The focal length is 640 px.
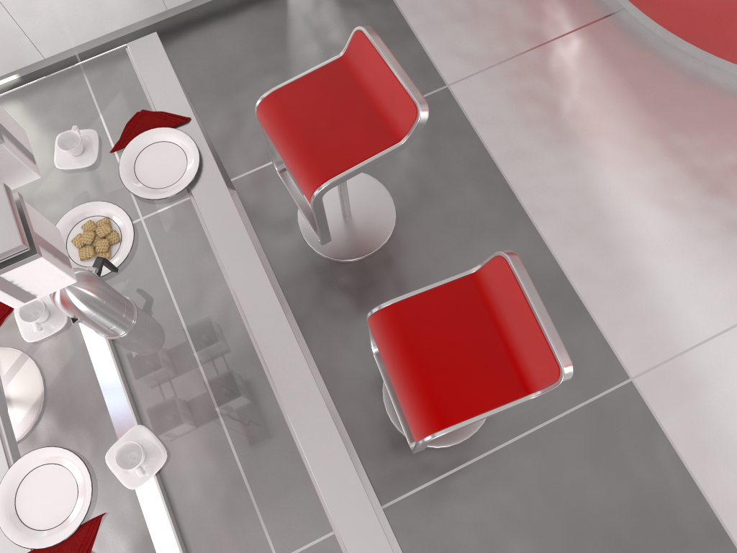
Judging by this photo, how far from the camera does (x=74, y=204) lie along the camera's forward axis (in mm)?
1666

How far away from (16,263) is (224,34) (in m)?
2.49

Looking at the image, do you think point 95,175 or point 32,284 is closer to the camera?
point 32,284

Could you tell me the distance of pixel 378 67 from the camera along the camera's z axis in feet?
6.54

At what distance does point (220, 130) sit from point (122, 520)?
1.91m

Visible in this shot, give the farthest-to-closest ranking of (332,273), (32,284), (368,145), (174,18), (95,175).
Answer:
(174,18), (332,273), (368,145), (95,175), (32,284)

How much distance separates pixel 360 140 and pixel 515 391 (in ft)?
2.93

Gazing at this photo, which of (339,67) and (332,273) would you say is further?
(332,273)

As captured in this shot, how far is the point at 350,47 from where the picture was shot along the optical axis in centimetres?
207

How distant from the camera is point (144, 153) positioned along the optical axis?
1.71 m

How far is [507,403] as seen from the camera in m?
1.72

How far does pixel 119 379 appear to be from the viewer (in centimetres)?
151

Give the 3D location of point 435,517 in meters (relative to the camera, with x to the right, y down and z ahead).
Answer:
(0.24, 0.88, 2.32)

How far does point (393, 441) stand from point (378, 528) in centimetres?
103

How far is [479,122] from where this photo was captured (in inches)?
112

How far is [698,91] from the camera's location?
2871 millimetres

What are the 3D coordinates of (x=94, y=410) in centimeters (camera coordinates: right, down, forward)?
(-64, 31, 149)

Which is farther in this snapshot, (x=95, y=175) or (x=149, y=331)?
(x=95, y=175)

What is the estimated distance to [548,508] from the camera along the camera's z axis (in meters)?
2.32

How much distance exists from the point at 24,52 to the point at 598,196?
2.60 meters

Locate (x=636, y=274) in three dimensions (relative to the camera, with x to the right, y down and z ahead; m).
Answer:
(1.09, -0.01, 2.60)

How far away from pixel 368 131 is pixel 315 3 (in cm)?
143

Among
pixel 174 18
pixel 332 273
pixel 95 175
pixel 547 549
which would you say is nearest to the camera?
pixel 95 175
